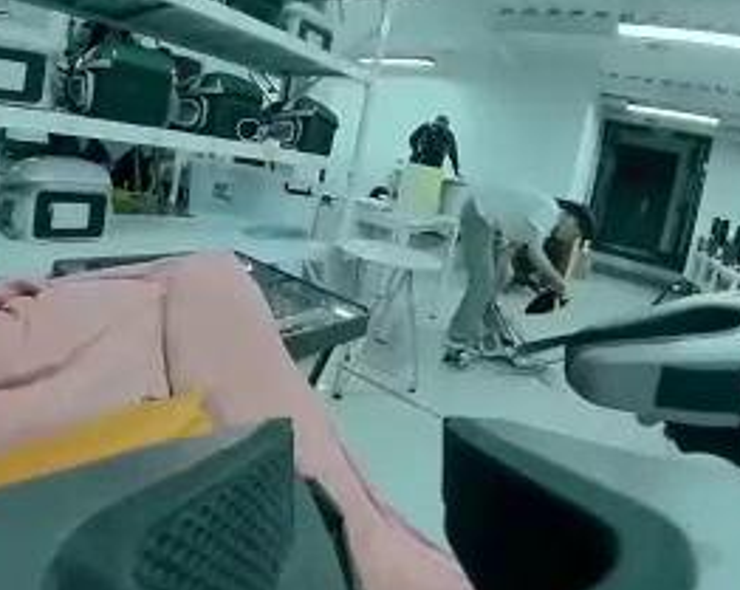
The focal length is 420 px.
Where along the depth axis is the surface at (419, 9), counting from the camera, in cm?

approximately 434.6 centimetres

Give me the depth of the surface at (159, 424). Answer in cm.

approximately 44.9 centimetres

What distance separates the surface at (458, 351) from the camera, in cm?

approximately 266.1 centimetres

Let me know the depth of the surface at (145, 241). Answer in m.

approximately 1.390 metres

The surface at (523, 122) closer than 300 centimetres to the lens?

no

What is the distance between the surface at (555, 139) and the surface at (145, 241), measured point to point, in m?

approximately 4.506 metres

